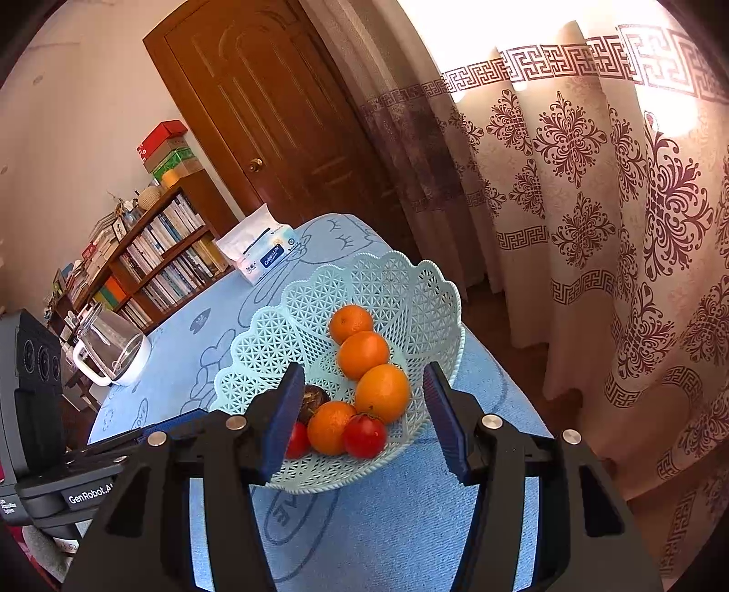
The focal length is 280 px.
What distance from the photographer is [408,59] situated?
60.2 cm

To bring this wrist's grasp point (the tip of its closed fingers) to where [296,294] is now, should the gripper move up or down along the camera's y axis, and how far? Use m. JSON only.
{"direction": "up", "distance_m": 0.041}

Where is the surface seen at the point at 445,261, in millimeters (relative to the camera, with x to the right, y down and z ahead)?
(335, -147, 1081)

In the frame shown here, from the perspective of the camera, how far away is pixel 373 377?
0.592ft

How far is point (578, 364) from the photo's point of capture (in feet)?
1.724

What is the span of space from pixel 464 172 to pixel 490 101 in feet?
1.316

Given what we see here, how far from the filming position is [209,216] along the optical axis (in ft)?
3.827

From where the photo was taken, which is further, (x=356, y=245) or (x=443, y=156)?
(x=443, y=156)

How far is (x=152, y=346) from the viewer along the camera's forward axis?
21.41 inches

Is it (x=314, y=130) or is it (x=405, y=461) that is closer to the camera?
(x=405, y=461)

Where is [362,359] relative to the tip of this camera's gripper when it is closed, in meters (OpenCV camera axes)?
(0.000, 0.008, 0.076)

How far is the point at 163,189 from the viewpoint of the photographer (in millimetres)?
1067

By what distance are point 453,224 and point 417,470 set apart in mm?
949

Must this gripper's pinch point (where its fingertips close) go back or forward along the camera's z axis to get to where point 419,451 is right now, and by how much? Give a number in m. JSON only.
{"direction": "forward", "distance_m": 0.028}

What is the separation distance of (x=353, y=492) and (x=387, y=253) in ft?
0.640

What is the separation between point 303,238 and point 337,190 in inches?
35.50

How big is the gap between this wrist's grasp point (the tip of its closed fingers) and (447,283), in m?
0.094

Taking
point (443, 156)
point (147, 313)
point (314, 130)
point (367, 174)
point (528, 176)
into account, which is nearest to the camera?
point (528, 176)

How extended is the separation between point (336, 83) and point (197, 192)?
0.836 metres

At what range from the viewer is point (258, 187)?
4.241 feet

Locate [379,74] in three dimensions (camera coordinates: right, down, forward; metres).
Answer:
(0.056, -0.701, 0.667)

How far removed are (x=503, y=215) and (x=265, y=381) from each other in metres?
0.600

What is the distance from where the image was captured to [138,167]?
3.414 feet

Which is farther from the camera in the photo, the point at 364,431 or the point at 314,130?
the point at 314,130

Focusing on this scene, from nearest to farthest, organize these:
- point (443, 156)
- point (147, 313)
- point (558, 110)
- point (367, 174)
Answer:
point (558, 110) → point (443, 156) → point (367, 174) → point (147, 313)

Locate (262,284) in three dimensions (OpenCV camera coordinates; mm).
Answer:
(-171, -24, 466)

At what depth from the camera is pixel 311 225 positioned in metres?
0.569
